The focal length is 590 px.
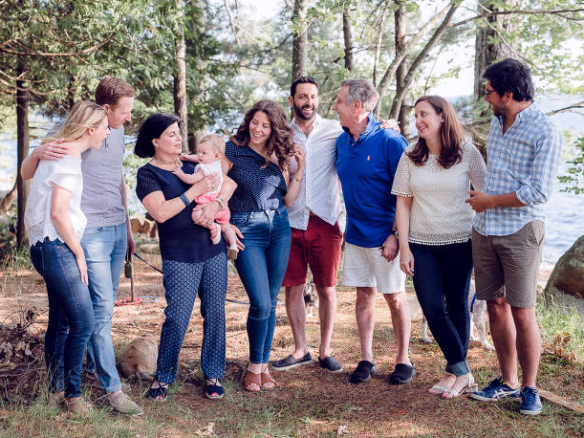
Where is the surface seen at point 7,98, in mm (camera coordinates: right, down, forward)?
(-4619, -1945, 9381)

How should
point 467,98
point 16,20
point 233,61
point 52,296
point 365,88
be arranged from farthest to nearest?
point 233,61, point 467,98, point 16,20, point 365,88, point 52,296

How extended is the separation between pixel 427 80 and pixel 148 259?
5.20 meters

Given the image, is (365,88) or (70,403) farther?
(365,88)

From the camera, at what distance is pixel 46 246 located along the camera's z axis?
3.11m

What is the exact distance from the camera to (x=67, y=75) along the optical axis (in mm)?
7105

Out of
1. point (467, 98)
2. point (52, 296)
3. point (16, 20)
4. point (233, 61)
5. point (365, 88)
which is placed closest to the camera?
point (52, 296)

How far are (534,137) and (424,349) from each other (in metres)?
2.22

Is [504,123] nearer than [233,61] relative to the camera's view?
Yes

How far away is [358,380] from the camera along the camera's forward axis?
425 cm

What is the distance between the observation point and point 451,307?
392cm

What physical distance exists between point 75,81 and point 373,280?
16.5 ft

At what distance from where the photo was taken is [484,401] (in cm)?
380

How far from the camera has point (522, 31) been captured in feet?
24.3

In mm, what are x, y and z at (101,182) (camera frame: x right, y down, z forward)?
(-1164, -225, 3563)

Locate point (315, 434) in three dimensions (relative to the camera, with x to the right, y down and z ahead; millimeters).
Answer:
(140, 1269, 3480)

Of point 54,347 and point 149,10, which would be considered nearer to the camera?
point 54,347

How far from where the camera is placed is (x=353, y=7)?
6.53m

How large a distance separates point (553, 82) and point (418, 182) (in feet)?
18.4

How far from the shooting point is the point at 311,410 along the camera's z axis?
3.82 metres

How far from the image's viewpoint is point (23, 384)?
12.2 feet

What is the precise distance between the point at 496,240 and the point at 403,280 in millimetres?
864

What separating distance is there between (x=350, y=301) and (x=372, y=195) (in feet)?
9.36
